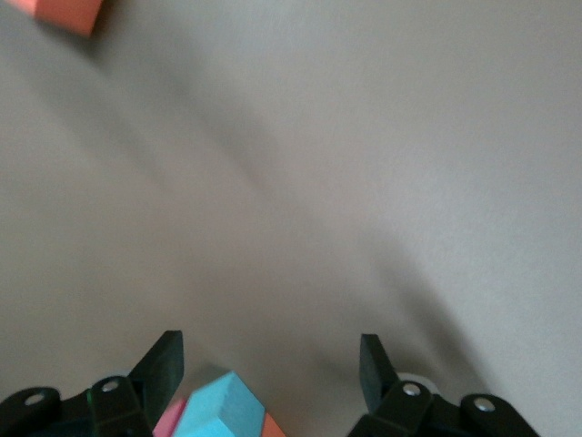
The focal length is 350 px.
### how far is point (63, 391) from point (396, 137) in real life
446 mm

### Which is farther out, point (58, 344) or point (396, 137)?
point (58, 344)

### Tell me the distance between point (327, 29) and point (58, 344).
411 mm

